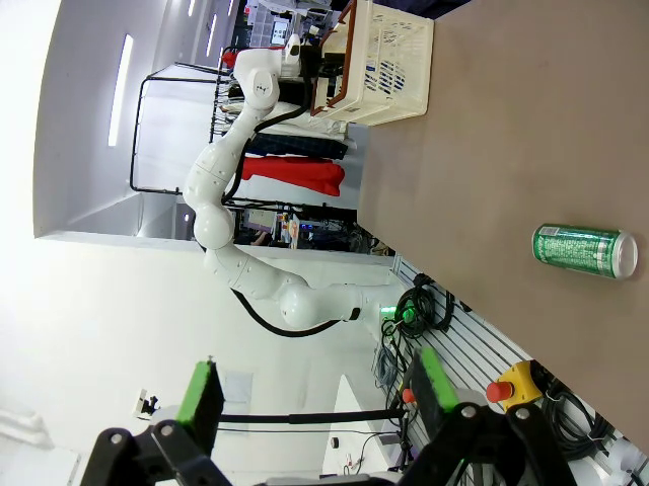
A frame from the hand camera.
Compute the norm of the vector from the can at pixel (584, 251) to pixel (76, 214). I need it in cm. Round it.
About 284 centimetres.
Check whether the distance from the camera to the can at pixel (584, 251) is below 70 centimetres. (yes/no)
Yes.
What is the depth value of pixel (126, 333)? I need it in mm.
Close to 1824 millimetres.
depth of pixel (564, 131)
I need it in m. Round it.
Its depth is about 0.40 metres.
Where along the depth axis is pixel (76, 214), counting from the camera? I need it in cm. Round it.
Pixel (76, 214) sits about 222 centimetres away.
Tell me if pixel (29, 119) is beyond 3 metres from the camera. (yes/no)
No.
